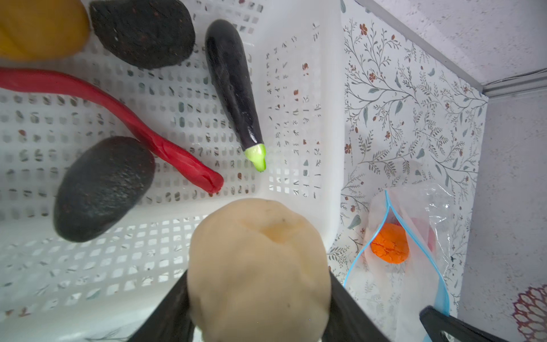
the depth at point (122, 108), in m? 0.179 meters.
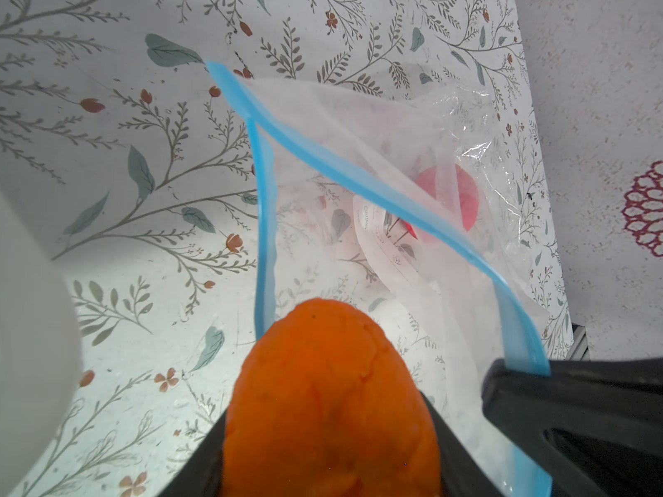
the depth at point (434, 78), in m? 0.322 meters.
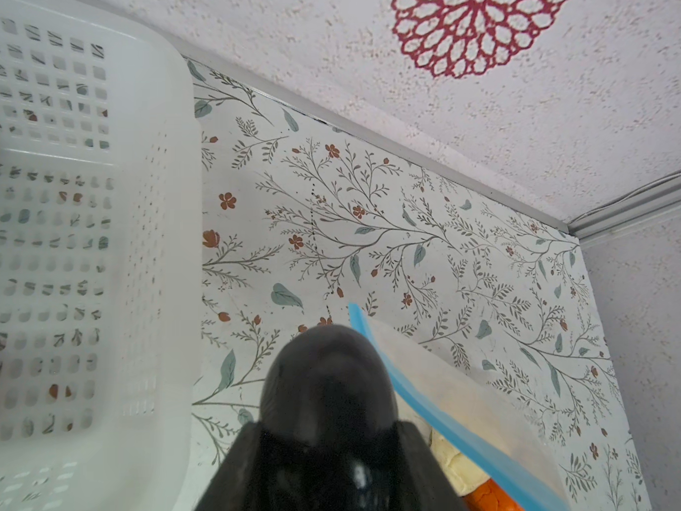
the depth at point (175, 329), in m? 0.160 meters.
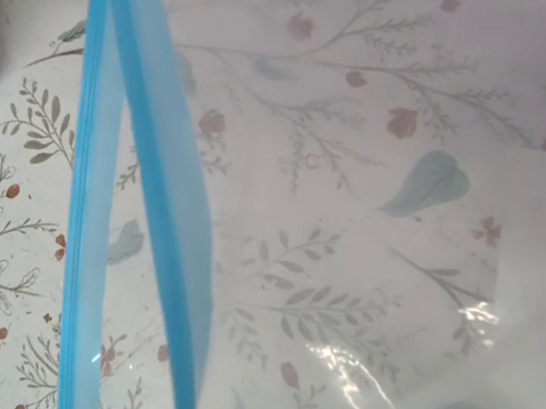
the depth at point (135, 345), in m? 0.238 meters.
